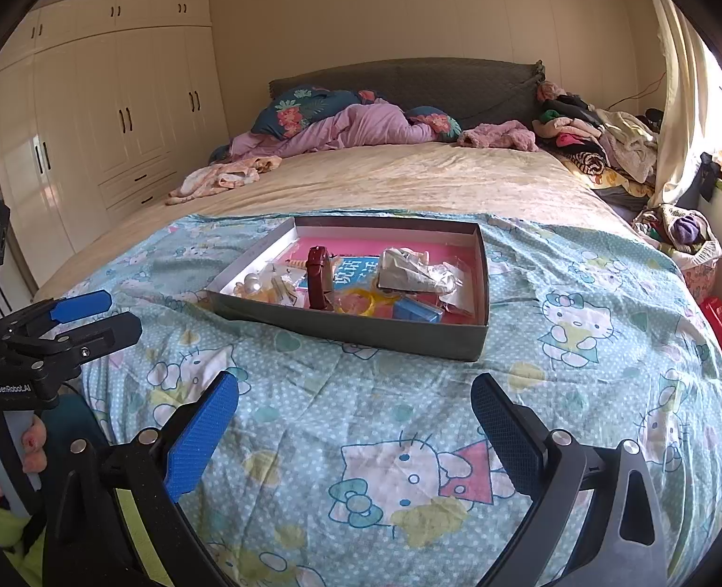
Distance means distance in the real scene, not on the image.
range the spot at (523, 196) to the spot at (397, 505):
70.6 cm
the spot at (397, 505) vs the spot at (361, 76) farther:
the spot at (361, 76)
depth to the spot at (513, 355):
22.7 cm
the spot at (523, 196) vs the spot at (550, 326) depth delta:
36.5 cm
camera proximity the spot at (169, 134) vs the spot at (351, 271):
the spot at (351, 271)
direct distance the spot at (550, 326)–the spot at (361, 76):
220.9 cm
